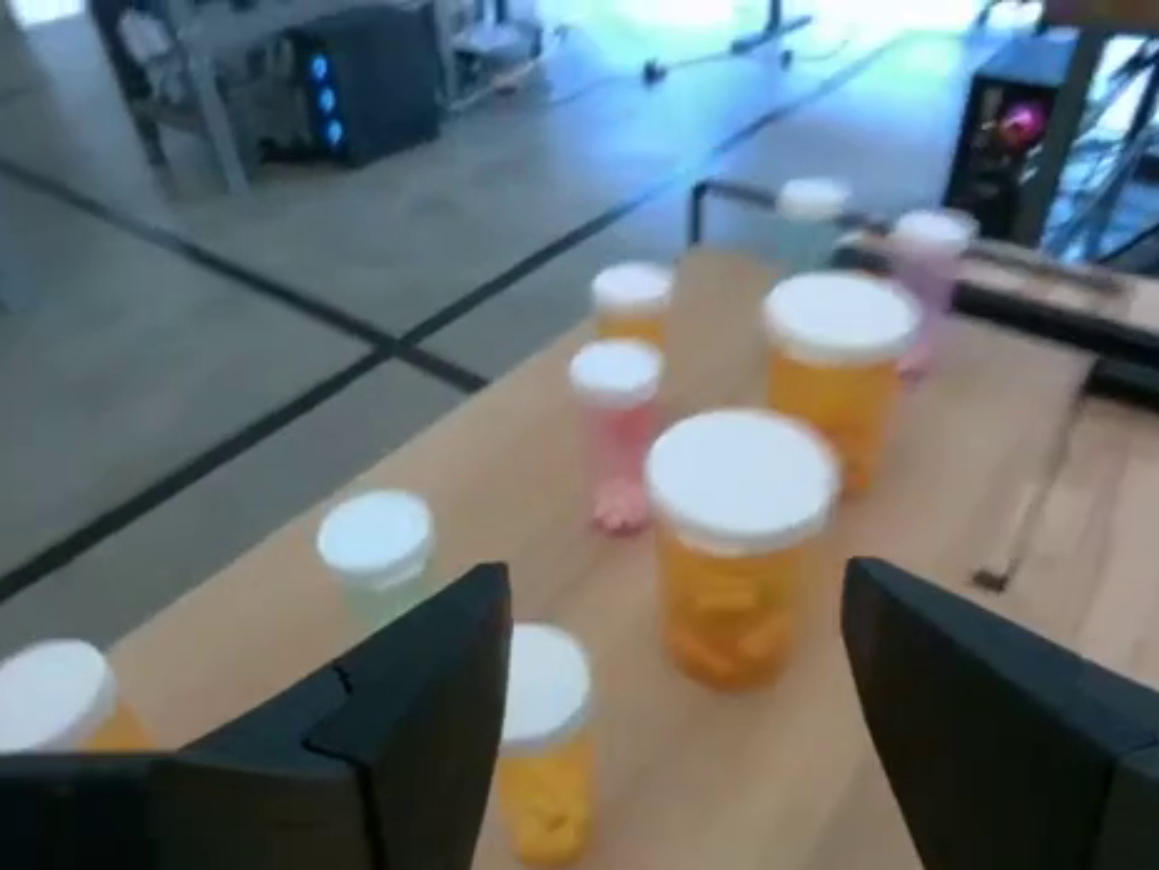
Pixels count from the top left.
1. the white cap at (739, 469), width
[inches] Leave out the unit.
1.8
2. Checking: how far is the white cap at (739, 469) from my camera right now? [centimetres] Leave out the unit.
19.5
